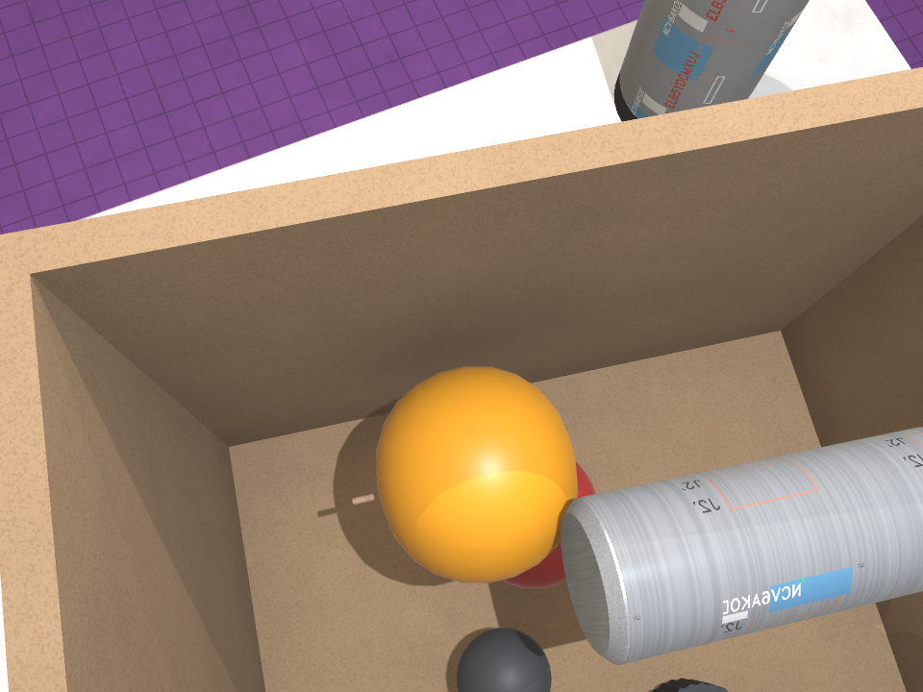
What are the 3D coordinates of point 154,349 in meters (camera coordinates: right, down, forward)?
(-0.095, 0.001, 0.270)

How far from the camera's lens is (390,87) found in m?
1.179

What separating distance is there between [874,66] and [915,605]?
29.7 centimetres

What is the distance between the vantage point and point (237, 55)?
3.886 ft

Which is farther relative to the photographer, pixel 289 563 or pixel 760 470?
pixel 289 563

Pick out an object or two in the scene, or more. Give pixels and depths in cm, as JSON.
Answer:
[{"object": "ball", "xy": [503, 663], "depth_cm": 35.2}]

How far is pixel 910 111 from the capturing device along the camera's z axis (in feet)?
0.751

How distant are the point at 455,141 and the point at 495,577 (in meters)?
0.253

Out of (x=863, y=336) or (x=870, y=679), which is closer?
(x=863, y=336)

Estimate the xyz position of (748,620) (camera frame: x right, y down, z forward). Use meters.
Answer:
(0.088, 0.084, 0.268)

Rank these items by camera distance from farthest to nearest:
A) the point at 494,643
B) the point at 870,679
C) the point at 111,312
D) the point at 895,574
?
1. the point at 870,679
2. the point at 494,643
3. the point at 895,574
4. the point at 111,312

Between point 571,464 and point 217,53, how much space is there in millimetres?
1051

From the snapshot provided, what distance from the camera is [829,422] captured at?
411 mm

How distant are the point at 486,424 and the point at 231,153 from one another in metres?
0.949

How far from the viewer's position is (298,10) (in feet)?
3.969

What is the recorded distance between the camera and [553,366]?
40.6 centimetres

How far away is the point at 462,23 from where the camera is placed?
121.3 centimetres

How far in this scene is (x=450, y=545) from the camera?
287mm
